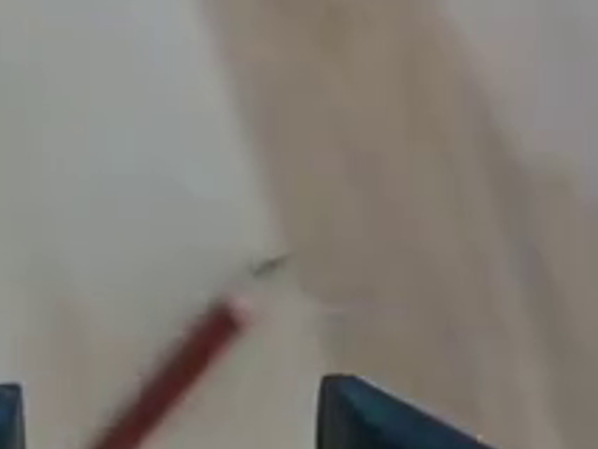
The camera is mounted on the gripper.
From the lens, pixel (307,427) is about 19.8 cm away.
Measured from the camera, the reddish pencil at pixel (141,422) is 19.3 cm away.
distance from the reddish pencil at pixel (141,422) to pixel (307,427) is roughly 3.5 cm
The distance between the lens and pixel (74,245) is 19.4 cm.
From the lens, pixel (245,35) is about 20.1 cm away.
